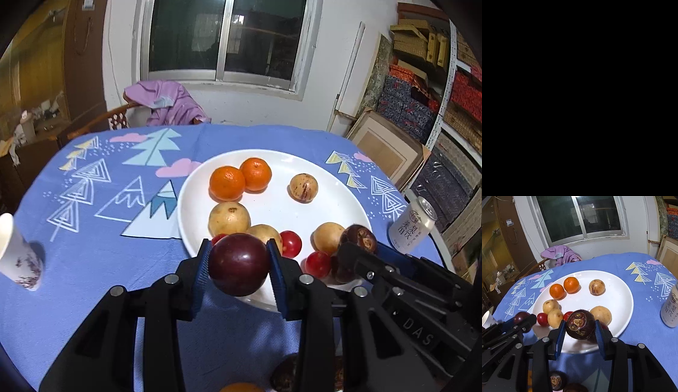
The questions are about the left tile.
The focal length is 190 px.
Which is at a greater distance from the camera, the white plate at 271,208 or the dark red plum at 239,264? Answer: the white plate
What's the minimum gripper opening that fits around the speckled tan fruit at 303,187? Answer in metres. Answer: 0.044 metres
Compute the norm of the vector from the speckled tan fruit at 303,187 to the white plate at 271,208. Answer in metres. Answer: 0.055 metres
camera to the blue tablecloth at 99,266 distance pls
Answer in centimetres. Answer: 15.9 centimetres
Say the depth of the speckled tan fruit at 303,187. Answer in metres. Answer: 0.252 metres
